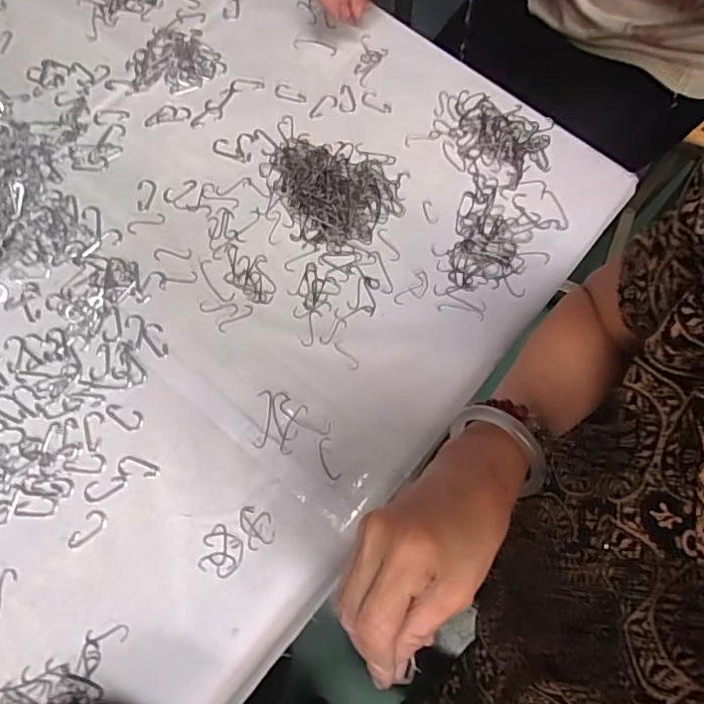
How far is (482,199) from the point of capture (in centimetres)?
56.8

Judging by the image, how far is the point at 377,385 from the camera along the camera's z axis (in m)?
0.51

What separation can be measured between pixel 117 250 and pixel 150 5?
306 millimetres

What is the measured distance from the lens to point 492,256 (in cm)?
54.6

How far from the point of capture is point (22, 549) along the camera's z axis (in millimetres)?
463

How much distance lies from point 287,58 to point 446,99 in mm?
179

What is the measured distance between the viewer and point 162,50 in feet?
2.02

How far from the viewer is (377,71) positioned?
0.62 metres

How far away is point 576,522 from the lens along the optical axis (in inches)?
16.78

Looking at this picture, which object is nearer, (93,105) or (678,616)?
(678,616)

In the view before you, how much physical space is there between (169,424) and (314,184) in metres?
0.27

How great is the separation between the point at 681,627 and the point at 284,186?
19.15 inches

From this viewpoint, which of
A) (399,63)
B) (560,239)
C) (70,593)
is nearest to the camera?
(70,593)

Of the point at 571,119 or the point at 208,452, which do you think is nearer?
the point at 208,452

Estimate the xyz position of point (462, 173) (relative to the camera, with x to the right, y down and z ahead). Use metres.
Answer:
(0.113, -0.183, 0.579)

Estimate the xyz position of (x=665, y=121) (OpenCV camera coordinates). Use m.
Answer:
(0.392, -0.287, 0.705)

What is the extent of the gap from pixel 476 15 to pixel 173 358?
526mm

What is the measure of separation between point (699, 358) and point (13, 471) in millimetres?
524

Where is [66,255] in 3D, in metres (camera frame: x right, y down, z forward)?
(-0.280, -0.093, 0.546)

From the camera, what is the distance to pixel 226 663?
1.404ft

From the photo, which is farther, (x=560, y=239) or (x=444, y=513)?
(x=560, y=239)

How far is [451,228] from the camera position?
0.56 metres

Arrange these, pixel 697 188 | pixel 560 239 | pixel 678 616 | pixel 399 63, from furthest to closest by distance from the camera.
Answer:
pixel 399 63 → pixel 560 239 → pixel 678 616 → pixel 697 188
